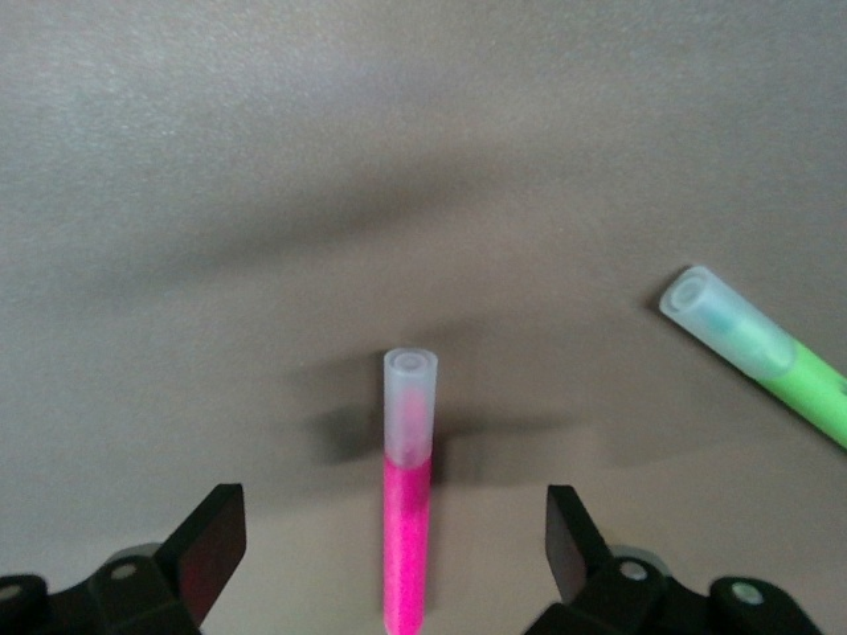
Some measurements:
Packing a shelf left to right in the order shown in the photo, does the green marker seen at (698,300) go in before or after the pink marker seen at (410,367)?
after
In a Ken Burns effect going from the green marker seen at (698,300) to the pink marker seen at (410,367), does the view drift right or left?
left
